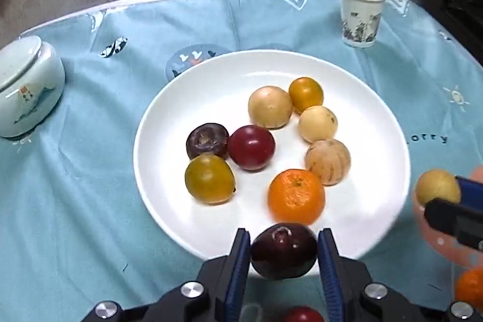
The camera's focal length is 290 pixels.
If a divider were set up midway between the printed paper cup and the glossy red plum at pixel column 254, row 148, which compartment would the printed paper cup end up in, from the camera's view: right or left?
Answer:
right
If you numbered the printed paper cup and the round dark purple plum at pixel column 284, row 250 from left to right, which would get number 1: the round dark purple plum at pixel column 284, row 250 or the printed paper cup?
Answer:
the round dark purple plum
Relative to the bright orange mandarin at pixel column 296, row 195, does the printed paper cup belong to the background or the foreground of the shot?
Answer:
the background
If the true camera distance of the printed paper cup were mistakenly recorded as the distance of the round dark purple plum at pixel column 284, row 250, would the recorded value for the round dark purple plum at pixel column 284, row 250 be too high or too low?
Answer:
too high
